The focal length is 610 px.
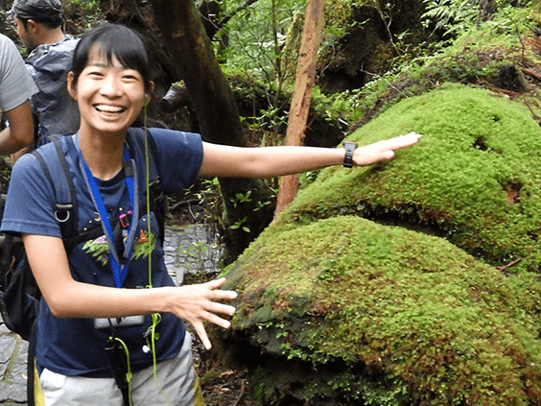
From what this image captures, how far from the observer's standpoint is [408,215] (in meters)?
2.85

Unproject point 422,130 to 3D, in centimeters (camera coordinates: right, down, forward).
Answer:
(79, -38, 316)

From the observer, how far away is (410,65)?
16.3ft

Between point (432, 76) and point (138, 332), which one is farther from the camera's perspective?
point (432, 76)

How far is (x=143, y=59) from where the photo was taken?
2.42 metres

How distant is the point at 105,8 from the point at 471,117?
36.0 ft

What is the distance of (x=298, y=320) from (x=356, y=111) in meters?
3.66

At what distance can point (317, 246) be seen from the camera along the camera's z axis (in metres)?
2.52

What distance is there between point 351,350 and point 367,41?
7954 millimetres

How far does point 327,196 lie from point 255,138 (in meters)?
3.42

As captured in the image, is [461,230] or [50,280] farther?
[461,230]

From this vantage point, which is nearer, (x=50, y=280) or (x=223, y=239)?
(x=50, y=280)

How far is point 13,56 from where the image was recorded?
3.90m

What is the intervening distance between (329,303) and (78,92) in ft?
4.12

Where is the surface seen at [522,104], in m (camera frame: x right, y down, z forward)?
(1.62, -0.64, 3.87)

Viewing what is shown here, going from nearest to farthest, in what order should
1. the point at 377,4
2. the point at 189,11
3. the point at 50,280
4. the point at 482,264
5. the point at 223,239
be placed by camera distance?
1. the point at 50,280
2. the point at 482,264
3. the point at 189,11
4. the point at 223,239
5. the point at 377,4

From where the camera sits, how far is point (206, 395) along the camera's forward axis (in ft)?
13.9

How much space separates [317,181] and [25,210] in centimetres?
180

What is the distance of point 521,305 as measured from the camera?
2.42 metres

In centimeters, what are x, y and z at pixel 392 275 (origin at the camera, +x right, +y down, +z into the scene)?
(47, 28, 235)

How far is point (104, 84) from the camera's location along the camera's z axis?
2.34m

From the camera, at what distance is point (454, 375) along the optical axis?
79.1 inches

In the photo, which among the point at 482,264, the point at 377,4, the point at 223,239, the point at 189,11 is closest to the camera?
the point at 482,264
